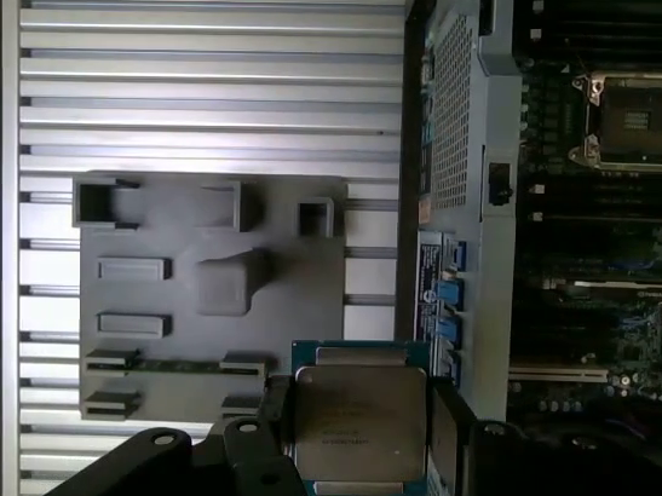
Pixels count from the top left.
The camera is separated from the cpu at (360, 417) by 156mm.
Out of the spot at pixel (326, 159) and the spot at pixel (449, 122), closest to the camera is the spot at pixel (449, 122).
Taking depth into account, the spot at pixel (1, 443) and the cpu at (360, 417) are 403mm apart.
